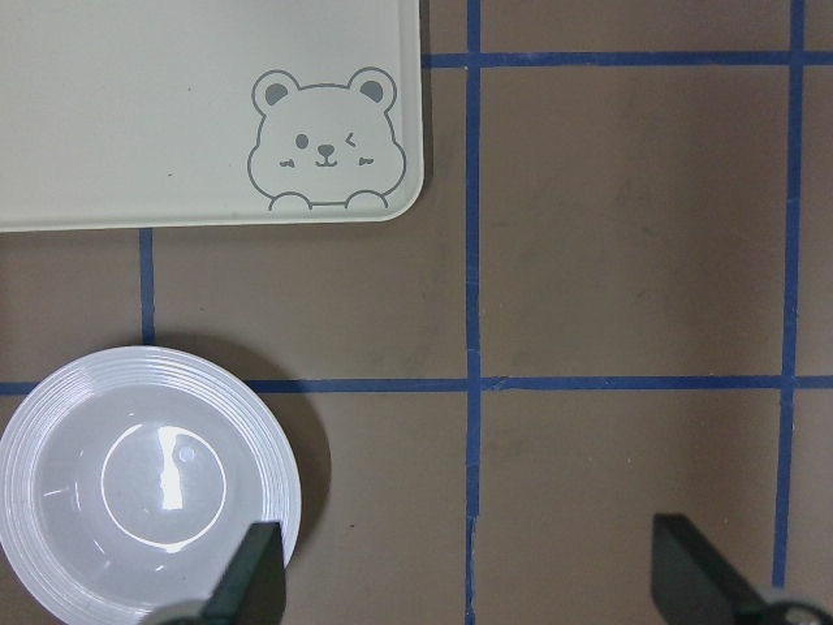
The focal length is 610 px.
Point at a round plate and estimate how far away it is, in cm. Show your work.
Location: (143, 458)
Edge pixels: (96, 353), (182, 601)
Size in the image = √((182 − 96)² + (601 − 353)²) = 262 px
Actual size ≈ 19.7 cm
Distance from the camera = focal length × actual size / size in the image = 610 × 19.7 / 262 = 45.9 cm
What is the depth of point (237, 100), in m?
0.440
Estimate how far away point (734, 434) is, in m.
0.457
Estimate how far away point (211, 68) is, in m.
0.438
